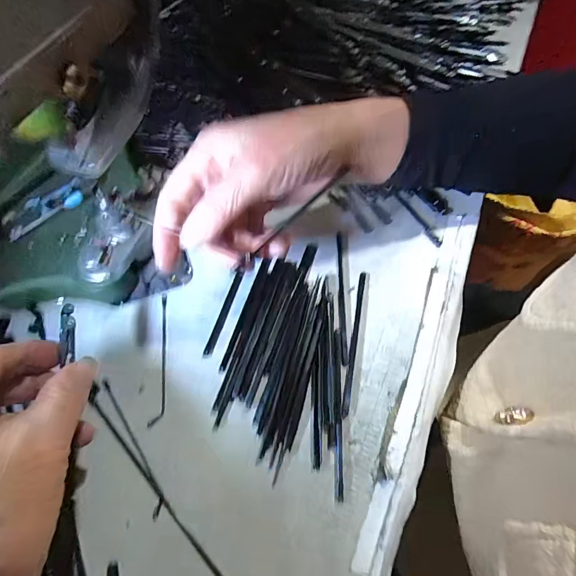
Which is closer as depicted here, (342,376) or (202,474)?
(202,474)

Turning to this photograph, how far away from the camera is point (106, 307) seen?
0.26m

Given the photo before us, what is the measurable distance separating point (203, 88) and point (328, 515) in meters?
0.36

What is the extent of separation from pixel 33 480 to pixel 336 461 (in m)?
0.15

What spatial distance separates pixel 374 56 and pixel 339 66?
0.04 m

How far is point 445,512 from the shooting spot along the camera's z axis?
0.31 metres

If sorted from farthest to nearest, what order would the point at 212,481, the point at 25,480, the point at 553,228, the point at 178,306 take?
the point at 553,228 > the point at 178,306 > the point at 212,481 > the point at 25,480

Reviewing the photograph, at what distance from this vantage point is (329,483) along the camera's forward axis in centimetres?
21.1

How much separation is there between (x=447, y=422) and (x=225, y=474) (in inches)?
5.51

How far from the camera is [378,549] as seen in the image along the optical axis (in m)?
0.20

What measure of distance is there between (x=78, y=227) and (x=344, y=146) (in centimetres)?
18.9

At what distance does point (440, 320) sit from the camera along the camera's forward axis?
248mm

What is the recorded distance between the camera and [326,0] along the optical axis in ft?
1.26

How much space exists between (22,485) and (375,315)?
20.4 centimetres

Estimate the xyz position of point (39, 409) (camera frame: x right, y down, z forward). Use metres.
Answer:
(-0.104, 0.051, 0.157)

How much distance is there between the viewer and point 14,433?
0.14 metres

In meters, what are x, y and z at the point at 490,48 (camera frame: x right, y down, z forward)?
(0.204, -0.241, 0.376)

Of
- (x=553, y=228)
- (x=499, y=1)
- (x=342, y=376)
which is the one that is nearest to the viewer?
(x=342, y=376)

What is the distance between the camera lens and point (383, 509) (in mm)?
202

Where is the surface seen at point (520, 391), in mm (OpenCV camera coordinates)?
(133, 59, 213)

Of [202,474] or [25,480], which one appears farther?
[202,474]

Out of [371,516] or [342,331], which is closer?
[371,516]

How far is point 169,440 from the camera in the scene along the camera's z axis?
0.22m
